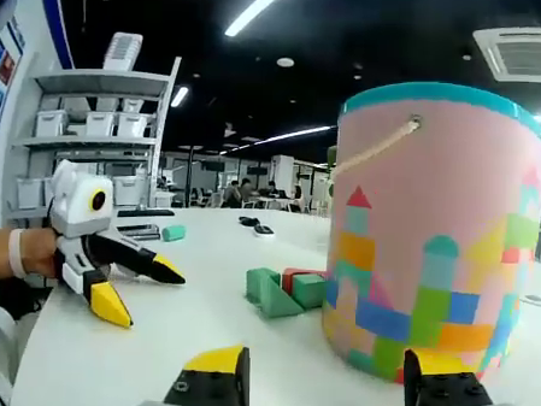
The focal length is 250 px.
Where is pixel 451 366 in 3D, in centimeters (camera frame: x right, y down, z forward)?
(6.3, 5.8, 5.9)

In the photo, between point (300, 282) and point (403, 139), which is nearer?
point (403, 139)

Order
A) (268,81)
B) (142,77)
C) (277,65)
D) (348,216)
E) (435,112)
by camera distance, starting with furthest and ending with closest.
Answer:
(268,81), (277,65), (142,77), (348,216), (435,112)

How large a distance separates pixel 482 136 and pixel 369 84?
388.8cm

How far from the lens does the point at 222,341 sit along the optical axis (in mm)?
177

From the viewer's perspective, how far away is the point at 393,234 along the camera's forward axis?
0.433 feet

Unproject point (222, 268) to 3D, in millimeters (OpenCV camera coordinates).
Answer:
(-76, 97, 376)

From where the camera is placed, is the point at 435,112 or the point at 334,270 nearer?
the point at 435,112

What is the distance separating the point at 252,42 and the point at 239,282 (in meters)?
3.25

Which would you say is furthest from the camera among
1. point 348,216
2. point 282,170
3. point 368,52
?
point 282,170

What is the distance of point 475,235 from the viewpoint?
10.3 centimetres

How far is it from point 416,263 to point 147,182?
232.1 cm

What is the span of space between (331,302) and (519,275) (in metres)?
0.14

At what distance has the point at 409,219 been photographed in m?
0.12

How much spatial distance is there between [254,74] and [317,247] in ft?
12.01

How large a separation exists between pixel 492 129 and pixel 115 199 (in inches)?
93.37

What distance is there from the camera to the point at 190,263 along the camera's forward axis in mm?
386

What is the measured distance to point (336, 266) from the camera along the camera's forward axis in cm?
18.0

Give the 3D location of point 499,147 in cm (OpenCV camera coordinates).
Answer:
(12.5, -3.8, 9.7)

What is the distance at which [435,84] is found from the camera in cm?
11.6

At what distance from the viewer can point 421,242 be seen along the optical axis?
120mm

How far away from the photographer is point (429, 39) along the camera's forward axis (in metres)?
1.87

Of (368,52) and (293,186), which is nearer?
(368,52)
